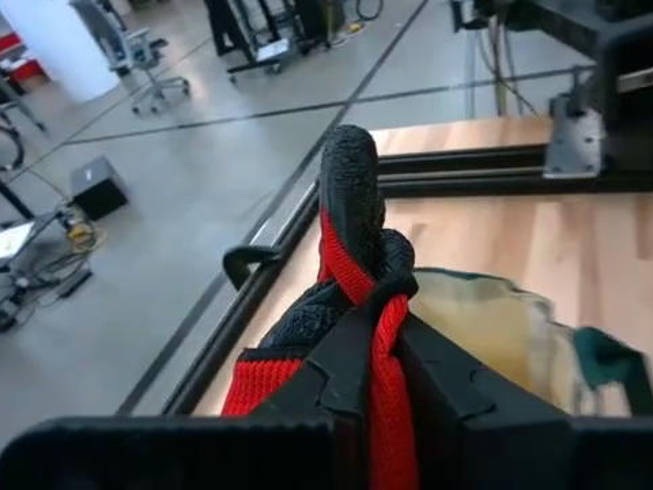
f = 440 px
Query: quick check: the spot at (155,202) or the red strip at (382,388) closer to cam? Tell me briefly.
Result: The closer one is the red strip at (382,388).
Query: How far is the spot at (342,119) from where the picture was taken? Tell me briefly.
Result: Close to 2864 mm.
Query: Depth estimate for the spot at (229,106), please. Tell me briefly.
Result: Maybe 3790 mm.
Query: Can you tell how far the spot at (257,270) is from the camera? Tell me briefly.
Result: Depth: 517 mm.
Query: Is the spot at (566,276) nearer the camera than the spot at (400,287) is? (Y/N)
Result: N
Query: depth of the spot at (206,330)
Tell me briefly.
Result: Maybe 1804 mm.
Query: Please estimate how far the red strip at (382,388) lies from the spot at (342,119). Tell me briefly.
Result: My estimate is 2910 mm.
